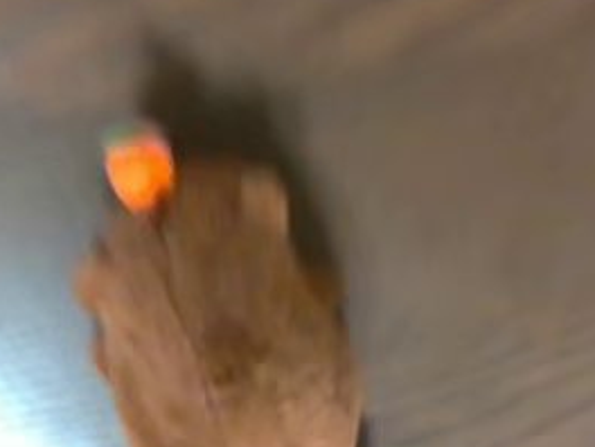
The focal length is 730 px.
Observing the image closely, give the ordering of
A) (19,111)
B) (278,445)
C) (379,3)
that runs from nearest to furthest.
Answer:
(278,445), (19,111), (379,3)

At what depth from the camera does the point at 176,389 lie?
8.44 inches

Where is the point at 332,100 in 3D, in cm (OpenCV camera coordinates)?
(1.2, -4.5, 27.8)

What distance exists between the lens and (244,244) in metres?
0.226

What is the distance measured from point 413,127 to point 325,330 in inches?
3.67

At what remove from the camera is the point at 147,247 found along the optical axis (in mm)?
221

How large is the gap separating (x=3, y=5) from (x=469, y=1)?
0.553 feet

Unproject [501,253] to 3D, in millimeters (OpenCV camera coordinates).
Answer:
(79, 13, 302)

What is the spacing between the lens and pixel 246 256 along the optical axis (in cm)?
22.5

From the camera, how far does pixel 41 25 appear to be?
25.3cm

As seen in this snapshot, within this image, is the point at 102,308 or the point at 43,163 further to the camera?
the point at 43,163

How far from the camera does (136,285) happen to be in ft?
0.716

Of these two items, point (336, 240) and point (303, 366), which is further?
point (336, 240)

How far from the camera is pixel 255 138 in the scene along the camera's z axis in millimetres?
275

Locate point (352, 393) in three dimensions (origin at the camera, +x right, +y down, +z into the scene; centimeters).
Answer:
(1.7, 5.5, 23.8)

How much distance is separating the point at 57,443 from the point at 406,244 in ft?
0.520

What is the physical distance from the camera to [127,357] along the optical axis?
0.222 m

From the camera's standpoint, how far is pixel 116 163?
0.741ft

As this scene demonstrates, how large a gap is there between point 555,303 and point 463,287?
40 millimetres

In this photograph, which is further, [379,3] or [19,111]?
[379,3]

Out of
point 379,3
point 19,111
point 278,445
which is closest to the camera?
point 278,445

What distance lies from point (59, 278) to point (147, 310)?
6.8 centimetres

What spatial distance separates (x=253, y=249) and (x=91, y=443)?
118 mm
